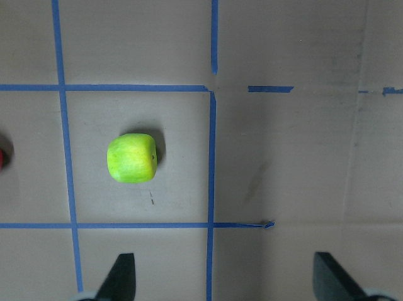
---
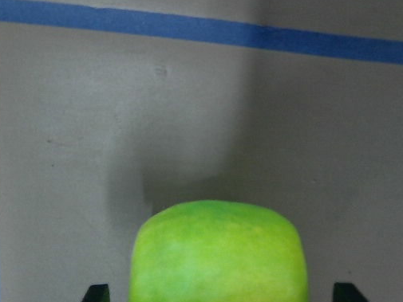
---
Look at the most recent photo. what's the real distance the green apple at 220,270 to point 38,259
11.5 centimetres

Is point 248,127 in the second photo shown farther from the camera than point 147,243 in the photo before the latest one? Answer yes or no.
no

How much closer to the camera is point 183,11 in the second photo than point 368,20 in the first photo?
28.8 centimetres

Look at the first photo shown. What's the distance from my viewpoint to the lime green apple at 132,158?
41.3 centimetres

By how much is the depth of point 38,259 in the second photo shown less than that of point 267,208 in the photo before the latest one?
32.1 centimetres

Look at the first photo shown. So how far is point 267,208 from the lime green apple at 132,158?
25.3 centimetres

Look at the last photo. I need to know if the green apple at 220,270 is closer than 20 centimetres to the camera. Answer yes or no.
yes

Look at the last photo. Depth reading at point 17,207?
18.3 centimetres

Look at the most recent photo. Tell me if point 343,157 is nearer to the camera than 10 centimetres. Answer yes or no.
no

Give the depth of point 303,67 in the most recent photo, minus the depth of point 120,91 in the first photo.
-29.5 centimetres

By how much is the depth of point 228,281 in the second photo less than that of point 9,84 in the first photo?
33.3 centimetres

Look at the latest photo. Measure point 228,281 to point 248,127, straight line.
7.7 centimetres

